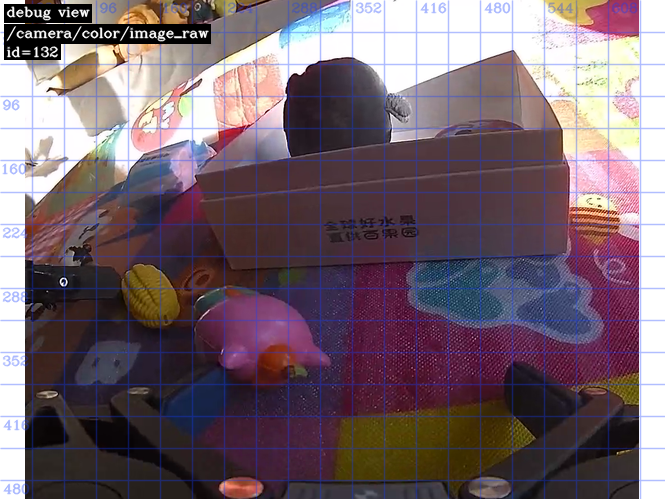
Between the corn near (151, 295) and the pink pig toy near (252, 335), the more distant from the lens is the corn.
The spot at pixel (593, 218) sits 20.7 cm from the camera.
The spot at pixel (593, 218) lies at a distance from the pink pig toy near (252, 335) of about 19.5 cm.
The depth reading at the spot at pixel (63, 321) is 28.4 cm.
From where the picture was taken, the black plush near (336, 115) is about 24.4 cm away.
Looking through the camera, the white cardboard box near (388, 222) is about 21.0 cm away.
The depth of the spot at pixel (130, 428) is 7.3 cm.
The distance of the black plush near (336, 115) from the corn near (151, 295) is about 15.2 cm.
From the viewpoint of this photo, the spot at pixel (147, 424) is 7.3 cm away.
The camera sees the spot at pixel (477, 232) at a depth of 20.0 cm.
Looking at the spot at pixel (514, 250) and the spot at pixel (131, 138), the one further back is the spot at pixel (131, 138).
